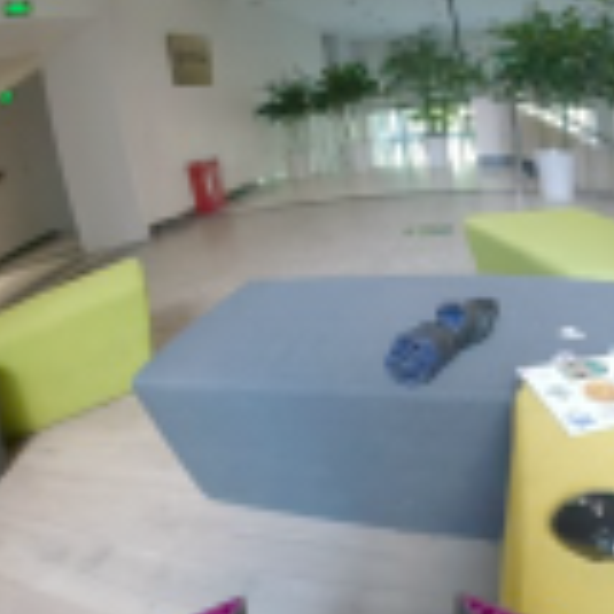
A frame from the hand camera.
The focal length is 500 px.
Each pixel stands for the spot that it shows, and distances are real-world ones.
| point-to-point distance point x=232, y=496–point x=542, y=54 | 3.86 m |
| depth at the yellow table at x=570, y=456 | 0.41 m |
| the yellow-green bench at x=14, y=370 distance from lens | 1.42 m |
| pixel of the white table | no white table in view |
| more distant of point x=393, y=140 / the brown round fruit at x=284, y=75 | not in this picture |
